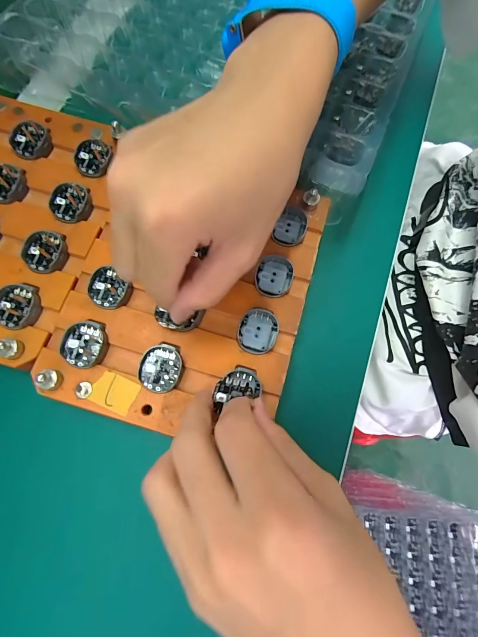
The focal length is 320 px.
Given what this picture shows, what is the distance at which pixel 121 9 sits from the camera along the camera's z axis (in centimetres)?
28.4

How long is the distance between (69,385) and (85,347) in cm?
2.4

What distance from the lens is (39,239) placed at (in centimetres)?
21.3

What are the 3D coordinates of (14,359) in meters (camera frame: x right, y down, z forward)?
(-0.137, 0.025, 0.194)

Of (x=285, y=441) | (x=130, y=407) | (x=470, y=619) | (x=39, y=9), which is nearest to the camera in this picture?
(x=285, y=441)

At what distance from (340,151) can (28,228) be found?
232mm

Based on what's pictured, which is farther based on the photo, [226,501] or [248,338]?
[248,338]

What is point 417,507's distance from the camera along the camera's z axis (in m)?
0.48

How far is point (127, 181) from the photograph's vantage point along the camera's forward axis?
0.395 ft

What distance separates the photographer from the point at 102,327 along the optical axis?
0.20 m

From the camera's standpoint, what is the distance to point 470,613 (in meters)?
0.45

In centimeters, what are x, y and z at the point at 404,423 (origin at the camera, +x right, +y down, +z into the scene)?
(20.5, 13.0, 39.3)

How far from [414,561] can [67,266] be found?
58.8 centimetres

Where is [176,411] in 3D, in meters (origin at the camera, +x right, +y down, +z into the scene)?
(-0.037, 0.056, 0.190)

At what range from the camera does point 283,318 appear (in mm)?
208

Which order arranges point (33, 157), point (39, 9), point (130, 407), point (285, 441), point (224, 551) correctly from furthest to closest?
point (39, 9) → point (33, 157) → point (130, 407) → point (285, 441) → point (224, 551)

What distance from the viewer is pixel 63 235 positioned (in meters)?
0.22

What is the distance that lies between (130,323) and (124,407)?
0.05 m

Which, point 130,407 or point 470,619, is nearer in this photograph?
point 130,407

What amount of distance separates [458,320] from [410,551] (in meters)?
0.38

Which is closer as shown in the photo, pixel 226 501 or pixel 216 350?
pixel 226 501

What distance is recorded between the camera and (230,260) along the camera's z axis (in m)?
0.14

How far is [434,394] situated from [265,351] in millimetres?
253
